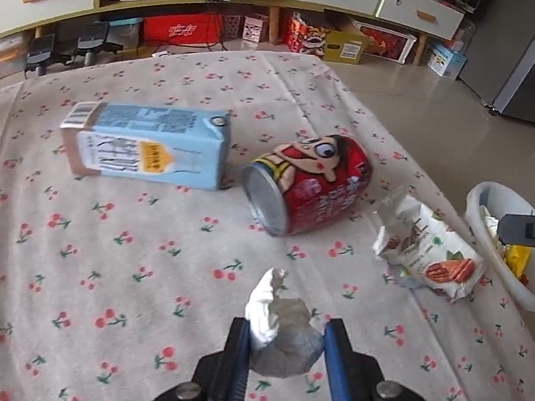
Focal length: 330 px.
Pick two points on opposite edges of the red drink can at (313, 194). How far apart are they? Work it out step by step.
Physical size: about 5.7 cm
Endpoints: (295, 142), (323, 223)
Apparent size = sqrt((323 - 295)^2 + (223 - 142)^2) = 86 px
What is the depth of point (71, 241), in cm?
18.6
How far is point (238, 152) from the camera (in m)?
0.260
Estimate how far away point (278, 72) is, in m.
0.343
